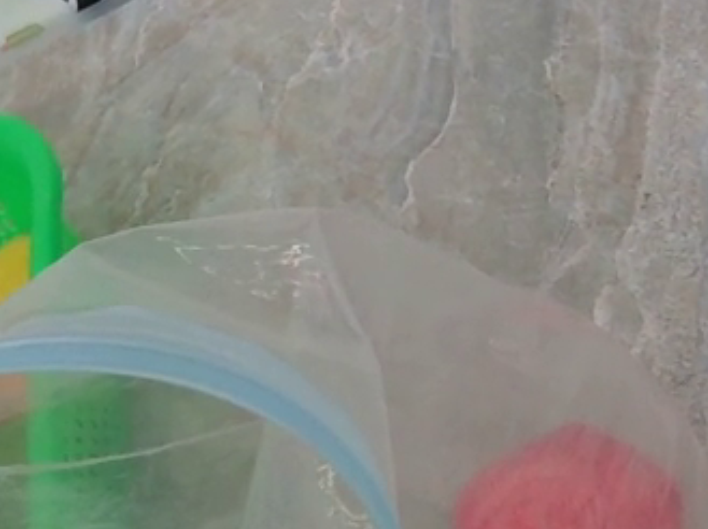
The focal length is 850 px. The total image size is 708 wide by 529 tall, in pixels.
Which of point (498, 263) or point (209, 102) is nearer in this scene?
point (498, 263)

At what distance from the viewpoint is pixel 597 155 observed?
36.9 cm

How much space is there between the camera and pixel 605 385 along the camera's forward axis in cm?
32.3

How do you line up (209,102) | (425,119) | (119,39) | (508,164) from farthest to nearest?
(119,39) > (209,102) > (425,119) > (508,164)

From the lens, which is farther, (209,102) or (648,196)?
(209,102)

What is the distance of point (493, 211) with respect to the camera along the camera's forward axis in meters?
0.377

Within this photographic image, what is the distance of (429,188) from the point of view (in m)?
0.396

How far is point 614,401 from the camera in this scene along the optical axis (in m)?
0.320

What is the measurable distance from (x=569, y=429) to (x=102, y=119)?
33.7 centimetres

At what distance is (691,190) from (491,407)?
0.400 ft

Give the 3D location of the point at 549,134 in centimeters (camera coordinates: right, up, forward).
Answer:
(8.9, 5.9, 38.3)

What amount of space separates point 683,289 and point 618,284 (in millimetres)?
25

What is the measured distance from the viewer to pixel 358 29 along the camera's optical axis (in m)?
0.459

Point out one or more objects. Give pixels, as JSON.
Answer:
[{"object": "zipper", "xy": [177, 345]}]

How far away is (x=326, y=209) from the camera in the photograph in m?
0.415

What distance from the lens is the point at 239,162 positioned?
17.76 inches

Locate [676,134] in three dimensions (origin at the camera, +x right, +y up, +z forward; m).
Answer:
(0.138, 0.055, 0.358)

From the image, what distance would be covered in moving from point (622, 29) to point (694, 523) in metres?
0.225
